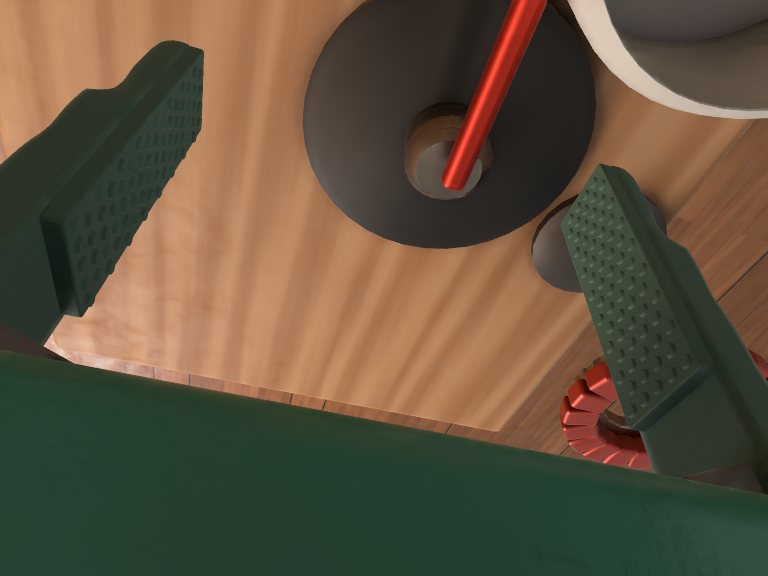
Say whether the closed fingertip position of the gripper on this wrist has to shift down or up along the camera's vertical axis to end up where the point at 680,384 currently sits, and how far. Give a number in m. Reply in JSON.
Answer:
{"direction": "down", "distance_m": 0.056}

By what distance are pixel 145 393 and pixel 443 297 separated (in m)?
0.470

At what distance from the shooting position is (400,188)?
408 mm

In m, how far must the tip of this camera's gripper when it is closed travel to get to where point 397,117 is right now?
0.241

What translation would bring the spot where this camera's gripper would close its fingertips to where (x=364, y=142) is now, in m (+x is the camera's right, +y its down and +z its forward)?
(-0.019, -0.068, 0.241)

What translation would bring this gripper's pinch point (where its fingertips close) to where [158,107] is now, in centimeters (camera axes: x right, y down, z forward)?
(-4.9, 0.2, -3.7)

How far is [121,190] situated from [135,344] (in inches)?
21.38

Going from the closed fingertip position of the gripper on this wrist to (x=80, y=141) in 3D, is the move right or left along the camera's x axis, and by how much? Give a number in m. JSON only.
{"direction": "left", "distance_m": 0.055}

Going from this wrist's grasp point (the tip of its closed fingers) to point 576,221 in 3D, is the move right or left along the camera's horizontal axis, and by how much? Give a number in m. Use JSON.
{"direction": "right", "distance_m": 0.049}

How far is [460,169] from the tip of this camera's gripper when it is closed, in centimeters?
18.5

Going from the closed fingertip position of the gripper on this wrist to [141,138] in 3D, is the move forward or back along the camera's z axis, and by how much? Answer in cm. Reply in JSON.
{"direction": "back", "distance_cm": 4.4}

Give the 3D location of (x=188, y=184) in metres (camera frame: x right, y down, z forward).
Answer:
(-0.161, -0.085, 0.432)

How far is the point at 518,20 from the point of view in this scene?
25.9 cm

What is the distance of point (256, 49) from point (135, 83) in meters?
0.280

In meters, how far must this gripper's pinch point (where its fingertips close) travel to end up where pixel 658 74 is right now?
0.232

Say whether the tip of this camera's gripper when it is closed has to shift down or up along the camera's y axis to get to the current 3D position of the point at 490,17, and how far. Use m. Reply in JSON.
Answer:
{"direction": "up", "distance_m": 0.128}

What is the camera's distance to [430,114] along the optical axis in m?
0.352

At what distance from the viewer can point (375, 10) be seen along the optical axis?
324mm

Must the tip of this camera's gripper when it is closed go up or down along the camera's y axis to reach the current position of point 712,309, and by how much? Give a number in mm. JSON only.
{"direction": "down", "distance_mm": 42}

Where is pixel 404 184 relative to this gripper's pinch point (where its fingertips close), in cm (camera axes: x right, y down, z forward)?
(1.1, -4.2, 26.4)
